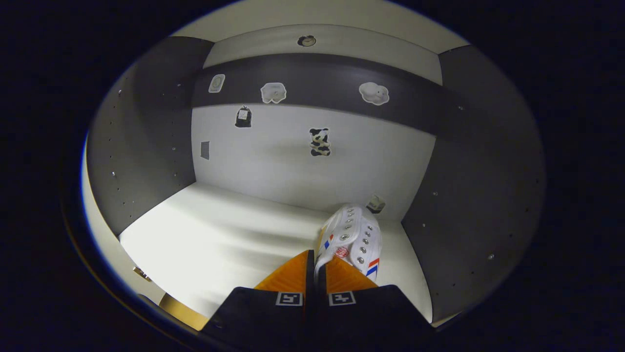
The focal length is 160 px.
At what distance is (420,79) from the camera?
0.536 ft

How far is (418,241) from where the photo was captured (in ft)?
0.640

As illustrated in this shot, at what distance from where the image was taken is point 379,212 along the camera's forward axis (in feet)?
0.920

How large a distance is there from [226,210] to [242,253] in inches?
4.42

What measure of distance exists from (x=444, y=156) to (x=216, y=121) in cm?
40.5

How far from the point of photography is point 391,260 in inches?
7.45

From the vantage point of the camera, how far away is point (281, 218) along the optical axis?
0.854 feet

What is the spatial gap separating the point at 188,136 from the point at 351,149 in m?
0.342

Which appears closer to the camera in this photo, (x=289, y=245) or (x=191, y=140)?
(x=289, y=245)

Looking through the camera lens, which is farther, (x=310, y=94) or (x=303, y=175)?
(x=303, y=175)

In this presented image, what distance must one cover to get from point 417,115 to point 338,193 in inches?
8.30

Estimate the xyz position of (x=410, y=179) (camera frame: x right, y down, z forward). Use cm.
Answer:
(17.4, -0.1, 24.2)

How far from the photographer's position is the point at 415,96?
181mm

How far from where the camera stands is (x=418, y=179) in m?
0.238

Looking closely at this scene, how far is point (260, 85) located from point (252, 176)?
0.622 feet

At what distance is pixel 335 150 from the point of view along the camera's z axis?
24.2 centimetres

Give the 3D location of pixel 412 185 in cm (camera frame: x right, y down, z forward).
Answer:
(18.0, 1.1, 24.5)

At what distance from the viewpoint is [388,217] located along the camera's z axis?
0.283m

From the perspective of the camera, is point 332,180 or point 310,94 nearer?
point 310,94

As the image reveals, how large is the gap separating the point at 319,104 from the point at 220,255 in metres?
0.283

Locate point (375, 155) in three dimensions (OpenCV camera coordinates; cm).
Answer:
(10.0, -4.4, 23.7)
